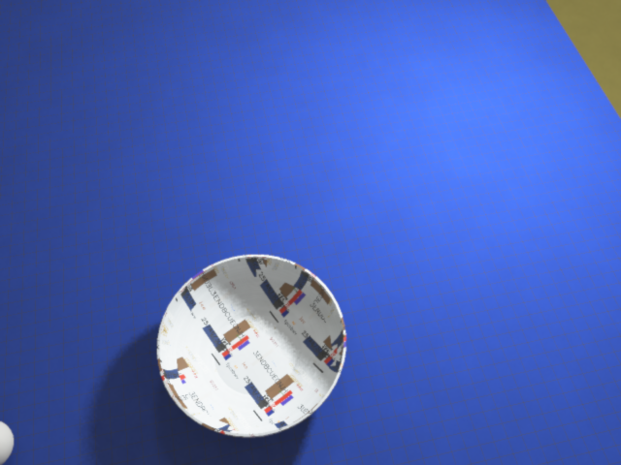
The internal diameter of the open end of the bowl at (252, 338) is 15.2 cm.
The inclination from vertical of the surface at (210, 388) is 62 degrees.
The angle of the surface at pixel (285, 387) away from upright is 66 degrees.
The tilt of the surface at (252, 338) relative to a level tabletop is 0 degrees.
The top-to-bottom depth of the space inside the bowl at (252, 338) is 4.2 cm.
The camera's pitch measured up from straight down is 29 degrees.
